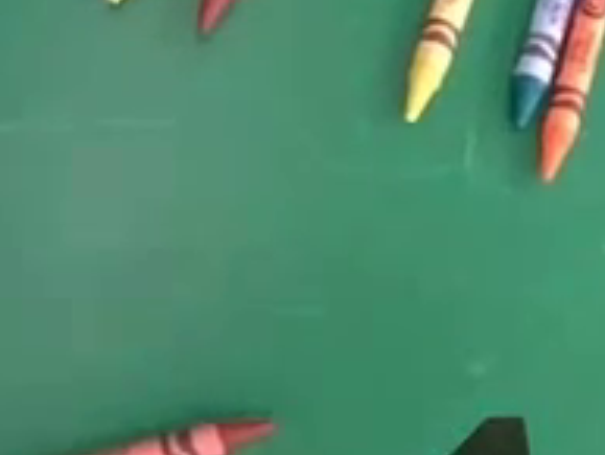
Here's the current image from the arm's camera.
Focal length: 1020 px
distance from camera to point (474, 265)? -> Looks like 24.5 cm.
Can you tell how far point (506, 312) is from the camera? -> Maybe 24.4 cm.
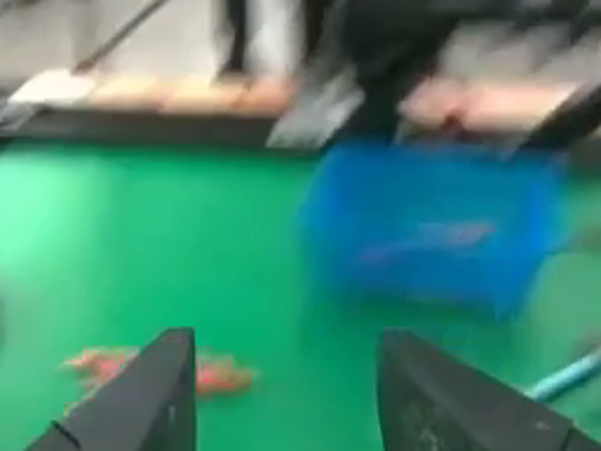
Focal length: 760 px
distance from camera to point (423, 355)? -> Looks like 9.7 cm.
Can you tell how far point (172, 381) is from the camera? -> Maybe 8.4 cm.
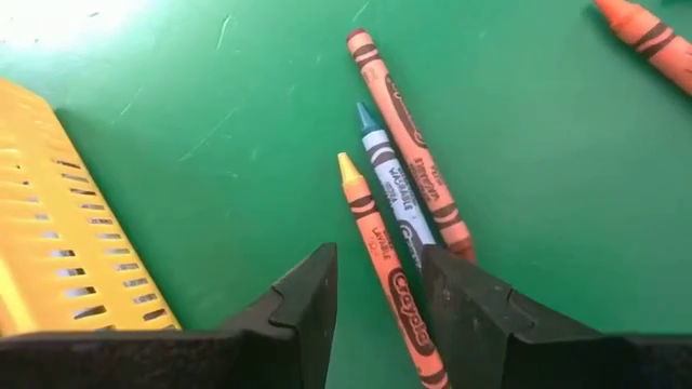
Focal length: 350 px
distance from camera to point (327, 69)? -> Looks like 13.0 cm.
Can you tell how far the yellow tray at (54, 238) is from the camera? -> Maybe 10.9 cm.
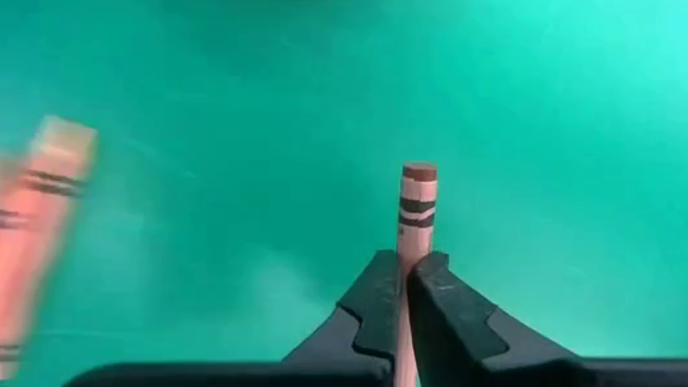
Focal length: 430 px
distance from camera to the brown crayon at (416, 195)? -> Looks like 9.7 cm.
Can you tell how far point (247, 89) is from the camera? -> Maybe 16.0 cm.
